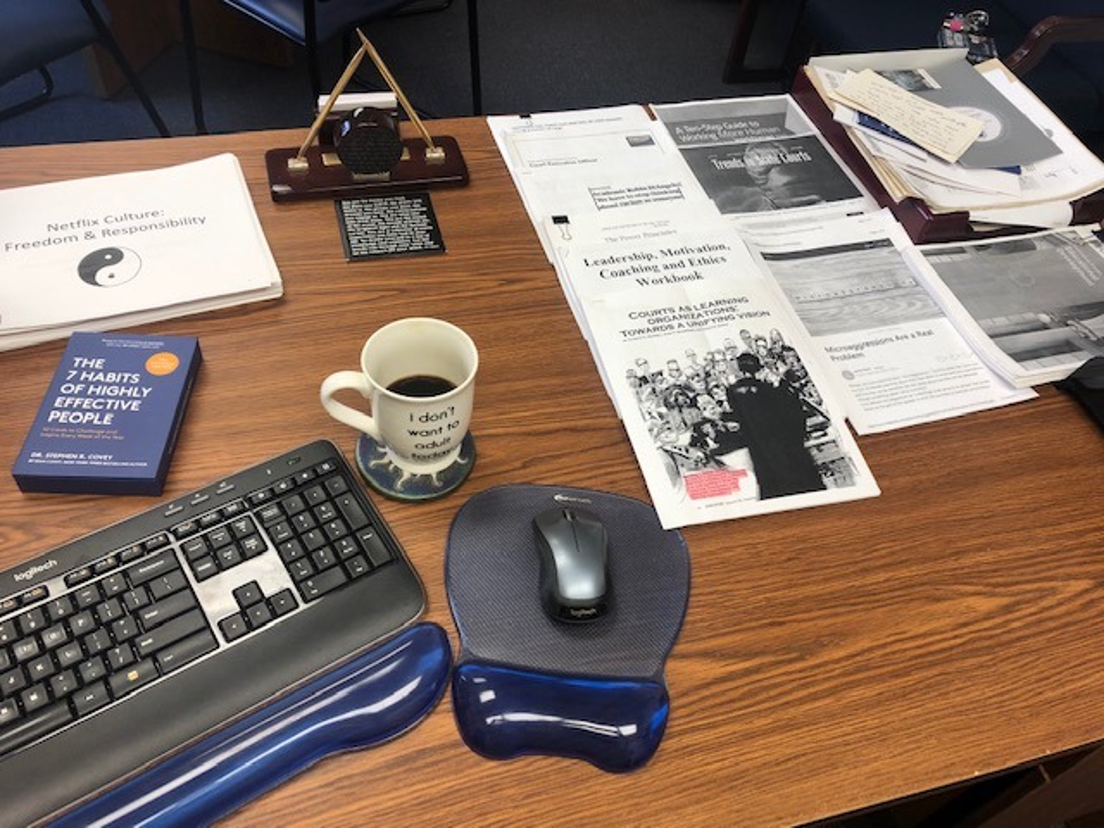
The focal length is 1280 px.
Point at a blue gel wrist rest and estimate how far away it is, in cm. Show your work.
Pixel: (559, 715)
Edge pixels: (452, 702), (664, 727)
Span in the image = sqrt((664 - 452)^2 + (727 - 702)^2) = 213 px
Actual span ≈ 16.8 cm
Depth = focal length * actual span / span in the image = 1280 * 16.8 / 213 = 101.0 cm
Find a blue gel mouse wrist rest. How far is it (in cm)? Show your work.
Pixel: (563, 658)
Edge pixels: (535, 485), (590, 761)
Span in the image = sqrt((590 - 535)^2 + (761 - 485)^2) = 281 px
Actual span ≈ 23.0 cm
Depth = focal length * actual span / span in the image = 1280 * 23.0 / 281 = 104.8 cm
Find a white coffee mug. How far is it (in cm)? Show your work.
Pixel: (411, 392)
Edge pixels: (401, 468), (423, 318)
Span in the image = sqrt((423 - 401)^2 + (468 - 318)^2) = 152 px
Actual span ≈ 13.0 cm
Depth = focal length * actual span / span in the image = 1280 * 13.0 / 152 = 109.5 cm
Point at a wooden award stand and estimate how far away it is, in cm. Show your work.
Pixel: (375, 157)
Edge pixels: (266, 163), (456, 144)
Span in the image = sqrt((456 - 266)^2 + (163 - 144)^2) = 191 px
Actual span ≈ 20.8 cm
Depth = focal length * actual span / span in the image = 1280 * 20.8 / 191 = 139.4 cm
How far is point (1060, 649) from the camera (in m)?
1.102
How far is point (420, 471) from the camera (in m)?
1.132
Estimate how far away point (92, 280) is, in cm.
123.1
